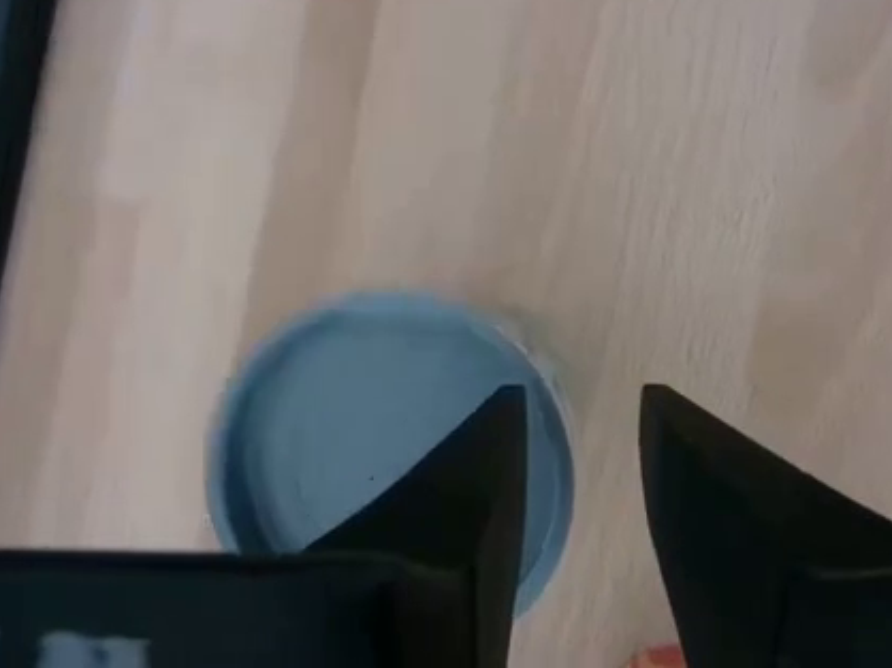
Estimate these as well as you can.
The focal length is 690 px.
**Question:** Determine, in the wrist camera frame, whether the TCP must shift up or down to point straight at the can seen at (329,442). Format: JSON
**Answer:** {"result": "down"}

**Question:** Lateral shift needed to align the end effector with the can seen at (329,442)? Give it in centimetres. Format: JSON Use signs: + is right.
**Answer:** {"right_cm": -4.8}

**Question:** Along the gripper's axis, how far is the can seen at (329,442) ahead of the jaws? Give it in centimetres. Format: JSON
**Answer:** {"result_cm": 2.4}

